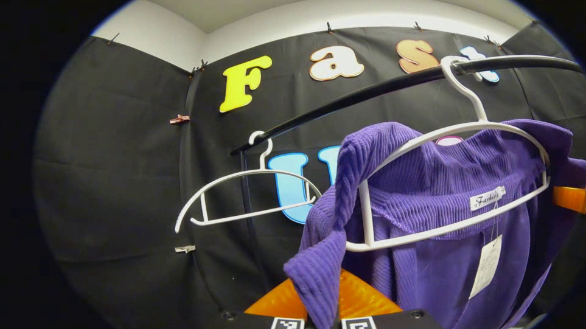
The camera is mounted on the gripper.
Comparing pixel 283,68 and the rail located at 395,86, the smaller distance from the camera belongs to the rail located at 395,86.
